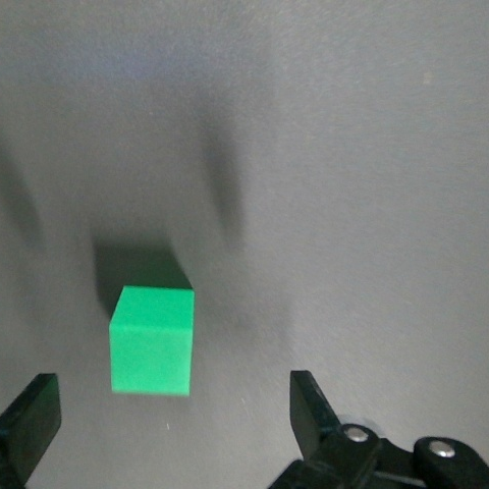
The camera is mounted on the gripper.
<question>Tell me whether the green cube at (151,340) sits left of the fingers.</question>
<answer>Yes</answer>
